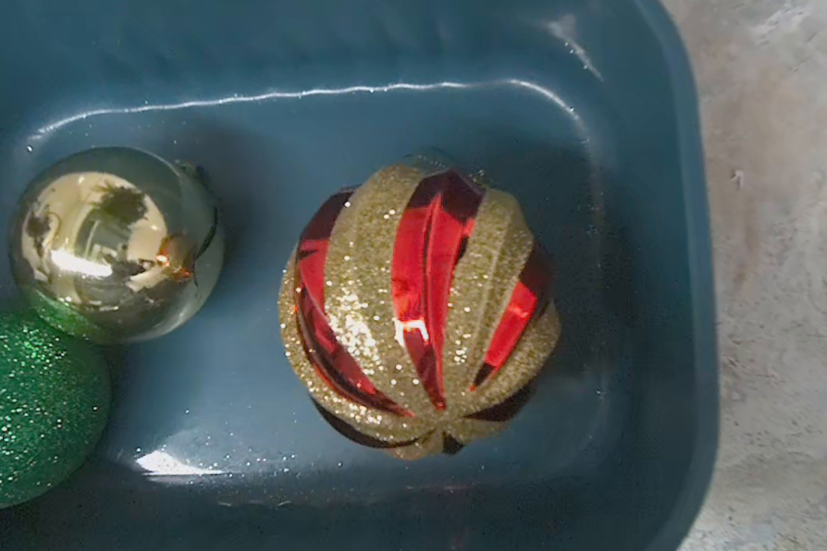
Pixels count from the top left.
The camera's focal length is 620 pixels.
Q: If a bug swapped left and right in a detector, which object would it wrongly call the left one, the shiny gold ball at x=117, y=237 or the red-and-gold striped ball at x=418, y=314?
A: the red-and-gold striped ball
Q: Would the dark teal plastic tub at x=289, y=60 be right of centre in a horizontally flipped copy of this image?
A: yes
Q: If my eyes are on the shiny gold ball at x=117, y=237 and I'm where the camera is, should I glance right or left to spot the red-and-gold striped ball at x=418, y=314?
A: right
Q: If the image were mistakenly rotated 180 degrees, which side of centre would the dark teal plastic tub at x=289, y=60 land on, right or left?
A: right
